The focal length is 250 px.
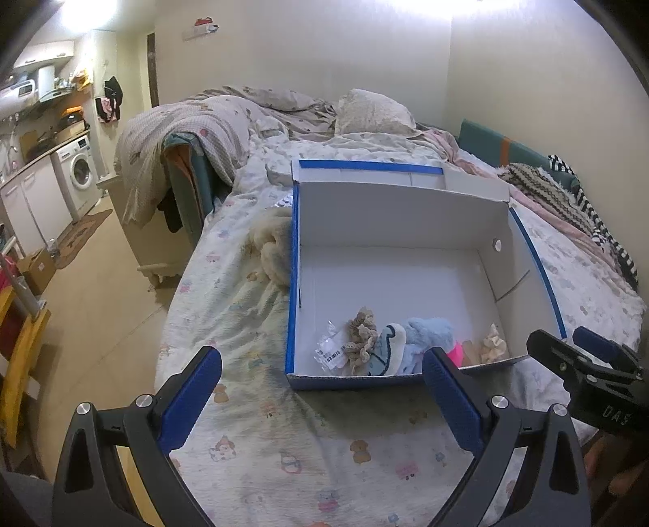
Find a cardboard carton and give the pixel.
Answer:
(39, 270)

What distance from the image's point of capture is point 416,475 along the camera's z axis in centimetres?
18.8

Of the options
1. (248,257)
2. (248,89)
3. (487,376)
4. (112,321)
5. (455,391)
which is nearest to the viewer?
(455,391)

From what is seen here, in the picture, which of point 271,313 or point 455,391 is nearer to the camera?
point 455,391

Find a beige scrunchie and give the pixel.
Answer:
[361, 339]

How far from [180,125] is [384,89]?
5.036 feet

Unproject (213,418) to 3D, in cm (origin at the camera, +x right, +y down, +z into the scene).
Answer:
(-12.2, 16.1, 23.0)

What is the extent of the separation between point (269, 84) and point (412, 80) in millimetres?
1005

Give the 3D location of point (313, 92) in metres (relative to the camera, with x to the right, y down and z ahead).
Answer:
(-0.054, -1.201, 1.317)

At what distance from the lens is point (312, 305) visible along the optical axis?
340mm

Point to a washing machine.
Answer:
[81, 174]

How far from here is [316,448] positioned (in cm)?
21.7

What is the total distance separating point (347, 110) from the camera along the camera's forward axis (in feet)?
3.47

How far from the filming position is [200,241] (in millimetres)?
455

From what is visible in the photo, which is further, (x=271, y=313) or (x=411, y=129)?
(x=411, y=129)

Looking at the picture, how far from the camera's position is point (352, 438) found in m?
0.23

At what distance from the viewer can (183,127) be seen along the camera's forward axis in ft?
1.36

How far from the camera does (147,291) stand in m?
0.99

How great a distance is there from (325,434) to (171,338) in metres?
0.25

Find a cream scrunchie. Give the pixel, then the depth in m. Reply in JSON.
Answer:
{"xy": [493, 349], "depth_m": 0.283}

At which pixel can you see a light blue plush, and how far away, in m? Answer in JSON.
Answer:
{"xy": [426, 337], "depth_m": 0.245}

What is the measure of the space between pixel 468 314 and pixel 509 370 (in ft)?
0.38

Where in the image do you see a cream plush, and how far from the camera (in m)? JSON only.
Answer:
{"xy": [274, 251], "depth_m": 0.362}
